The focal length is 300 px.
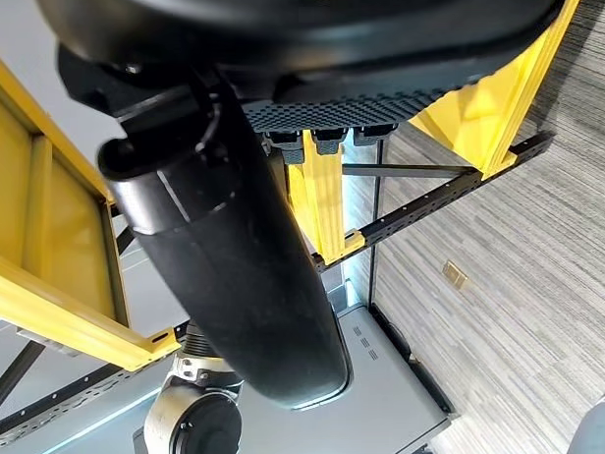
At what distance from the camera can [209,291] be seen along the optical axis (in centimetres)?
6.0

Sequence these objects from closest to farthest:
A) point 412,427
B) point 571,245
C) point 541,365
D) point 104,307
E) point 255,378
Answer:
point 255,378
point 104,307
point 571,245
point 541,365
point 412,427

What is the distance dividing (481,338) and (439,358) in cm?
47.3

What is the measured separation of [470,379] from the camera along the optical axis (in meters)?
1.357

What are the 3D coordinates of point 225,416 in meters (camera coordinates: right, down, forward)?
(-0.065, 0.158, 0.241)

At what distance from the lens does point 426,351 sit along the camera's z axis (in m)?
1.667

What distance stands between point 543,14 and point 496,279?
110.3cm

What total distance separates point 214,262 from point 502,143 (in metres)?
0.644

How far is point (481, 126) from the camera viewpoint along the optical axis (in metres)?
0.557

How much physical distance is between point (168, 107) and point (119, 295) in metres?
0.540

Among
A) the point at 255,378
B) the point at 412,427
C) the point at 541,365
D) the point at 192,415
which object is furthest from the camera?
the point at 412,427

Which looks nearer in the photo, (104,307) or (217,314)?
(217,314)

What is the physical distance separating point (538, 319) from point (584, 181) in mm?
465

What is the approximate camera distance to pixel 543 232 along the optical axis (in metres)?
0.742

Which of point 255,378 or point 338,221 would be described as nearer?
point 255,378

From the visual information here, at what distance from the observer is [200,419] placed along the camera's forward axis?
0.744ft

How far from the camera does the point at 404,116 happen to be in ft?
0.269

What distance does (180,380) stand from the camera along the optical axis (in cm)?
24.7

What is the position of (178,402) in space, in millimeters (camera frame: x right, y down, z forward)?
(-99, 140, 231)

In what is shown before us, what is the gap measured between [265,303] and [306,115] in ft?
0.161

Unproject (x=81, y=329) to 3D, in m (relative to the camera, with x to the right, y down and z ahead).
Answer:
(-0.291, 0.135, 0.379)

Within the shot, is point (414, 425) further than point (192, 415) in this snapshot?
Yes

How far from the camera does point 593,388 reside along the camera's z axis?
0.787m
